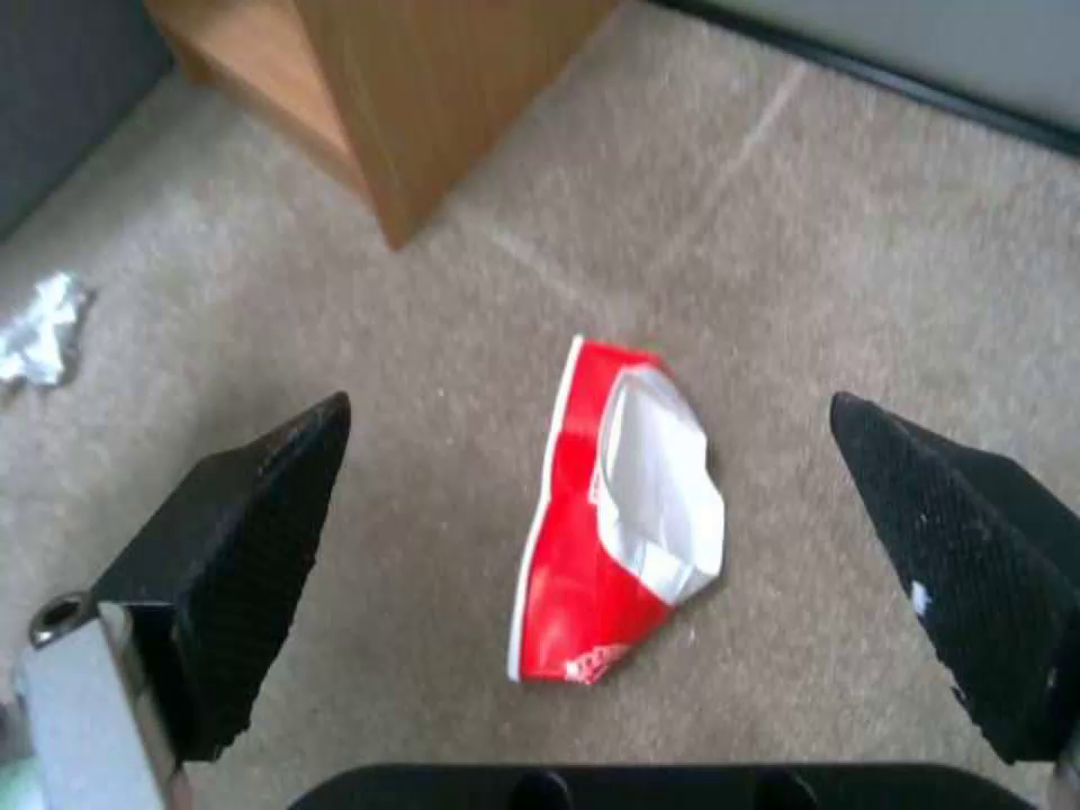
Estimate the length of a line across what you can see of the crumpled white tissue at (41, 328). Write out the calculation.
True span ≈ 11.1 cm
Endpoints: (29, 387), (54, 273)
Span in pixels = √((54 - 29)² + (387 - 273)²) = 117 px
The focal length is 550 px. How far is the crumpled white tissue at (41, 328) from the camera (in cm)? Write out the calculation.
Distance = focal length × true span / span in pixels = 550 × 11.1 / 117 = 52.2 cm
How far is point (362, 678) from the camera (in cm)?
31.9
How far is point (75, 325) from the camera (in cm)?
51.0
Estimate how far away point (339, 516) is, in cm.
36.5
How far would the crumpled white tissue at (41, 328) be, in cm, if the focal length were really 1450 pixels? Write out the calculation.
Distance = focal length × true span / span in pixels = 1450 × 11.1 / 117 = 137.6 cm
